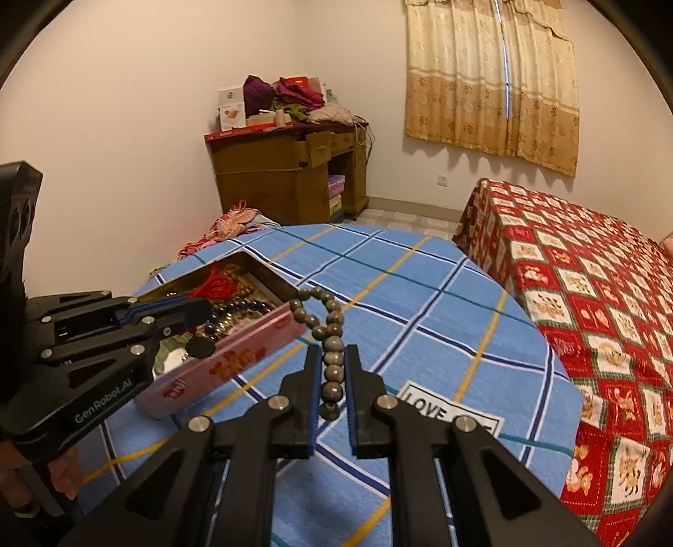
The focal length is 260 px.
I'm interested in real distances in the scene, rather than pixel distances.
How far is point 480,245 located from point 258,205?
1113 millimetres

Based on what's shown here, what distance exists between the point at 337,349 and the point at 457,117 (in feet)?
6.905

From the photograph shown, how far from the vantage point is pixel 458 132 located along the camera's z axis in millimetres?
1516

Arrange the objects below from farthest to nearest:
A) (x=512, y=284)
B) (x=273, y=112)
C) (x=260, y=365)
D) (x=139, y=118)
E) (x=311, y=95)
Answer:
(x=311, y=95) > (x=273, y=112) > (x=139, y=118) > (x=512, y=284) > (x=260, y=365)

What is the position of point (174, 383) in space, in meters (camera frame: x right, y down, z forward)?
(-0.132, 0.082, 0.182)

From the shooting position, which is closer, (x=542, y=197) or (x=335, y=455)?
(x=335, y=455)

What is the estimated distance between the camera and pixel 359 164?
74.47 inches

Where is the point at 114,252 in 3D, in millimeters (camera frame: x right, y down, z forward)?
(-970, -159, 863)

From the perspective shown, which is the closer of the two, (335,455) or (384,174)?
(335,455)

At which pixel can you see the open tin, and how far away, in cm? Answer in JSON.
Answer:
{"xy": [236, 358], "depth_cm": 22.3}

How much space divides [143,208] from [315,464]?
128.8 cm

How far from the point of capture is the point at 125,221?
879mm

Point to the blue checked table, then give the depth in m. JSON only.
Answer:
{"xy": [420, 319], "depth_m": 0.271}

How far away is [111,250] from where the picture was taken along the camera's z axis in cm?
84.6

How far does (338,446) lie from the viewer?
0.171 metres

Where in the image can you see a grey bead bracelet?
(330, 336)

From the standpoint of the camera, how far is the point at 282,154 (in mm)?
1105

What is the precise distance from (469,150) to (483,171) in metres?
0.209

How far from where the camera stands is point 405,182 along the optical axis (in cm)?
203.6

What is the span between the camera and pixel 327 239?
17.21 inches
